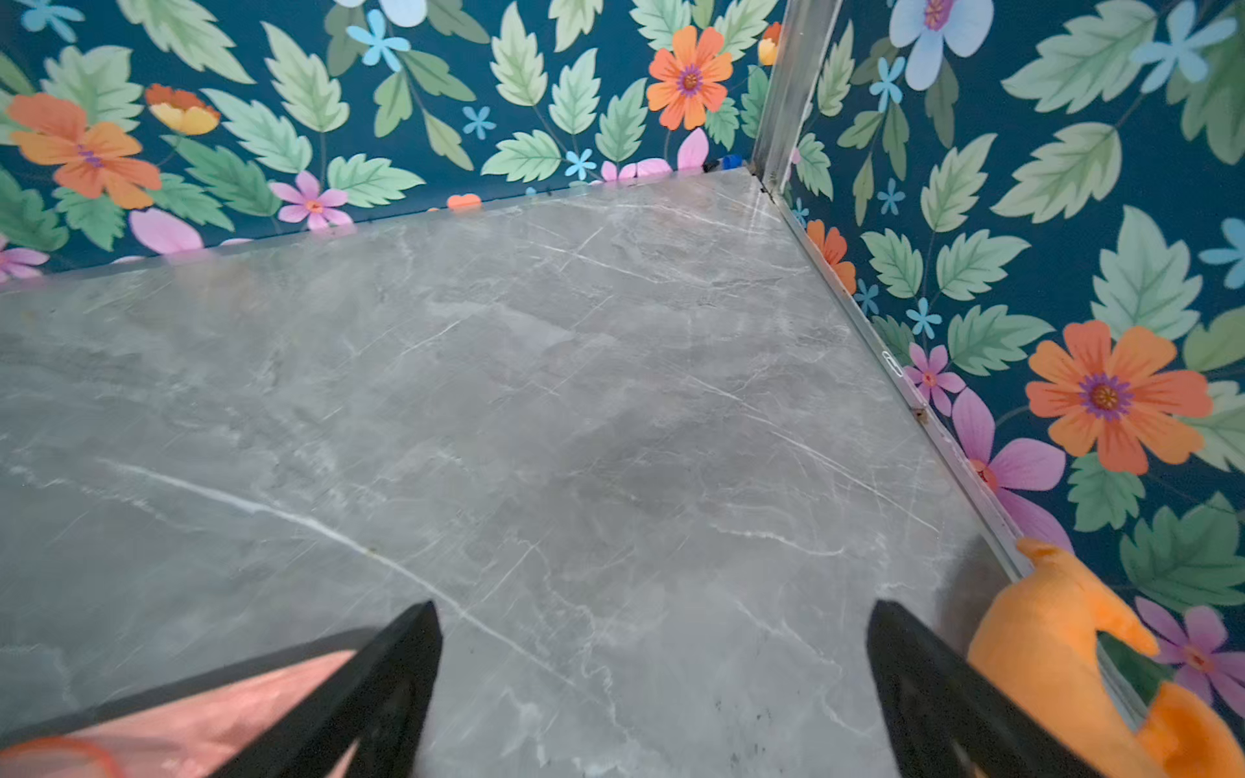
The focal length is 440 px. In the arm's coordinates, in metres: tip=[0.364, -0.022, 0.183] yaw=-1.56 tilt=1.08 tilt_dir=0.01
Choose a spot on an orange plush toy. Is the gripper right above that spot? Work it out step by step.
Orange plush toy: at (1035, 644)
Going straight down, the gripper lands at: (645, 670)
Error right in the image ≈ 0.186 m
Error up in the image ≈ 0.006 m
Image right, in the arm's axes = (cos(yaw), sin(yaw)) = (cos(-1.56), sin(-1.56)) = (0.011, -1.000)
Image up, in the arm's axes = (-sin(yaw), cos(yaw)) = (1.000, 0.011)
Move = error right × image right + error up × image up = 0.186 × (0.011, -1.000) + 0.006 × (1.000, 0.011) = (0.008, -0.186) m
Target = tip + move = (0.364, -0.022) + (0.008, -0.186) = (0.372, -0.208) m
Distance to move = √(0.008² + (-0.186)²) = 0.186 m
Lined up (within 0.02 m)? 0.186 ≥ 0.02, so no
